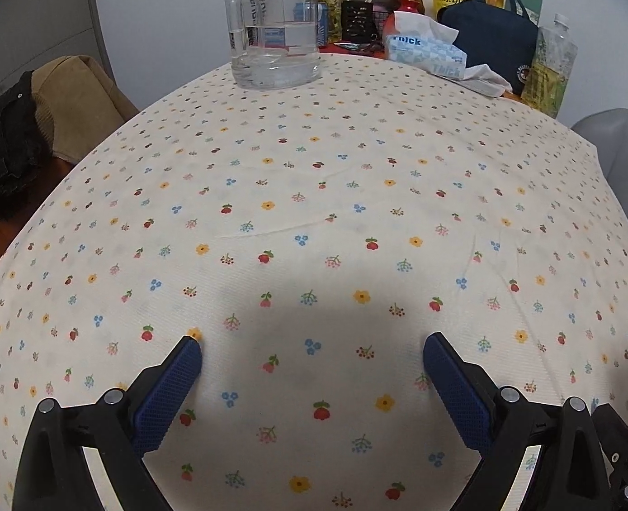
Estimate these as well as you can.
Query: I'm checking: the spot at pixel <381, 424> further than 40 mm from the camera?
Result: Yes.
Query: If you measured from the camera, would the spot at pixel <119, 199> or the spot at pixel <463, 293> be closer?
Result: It looks like the spot at pixel <463, 293> is nearer.
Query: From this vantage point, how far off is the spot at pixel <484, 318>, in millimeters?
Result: Roughly 120 mm from the viewpoint.
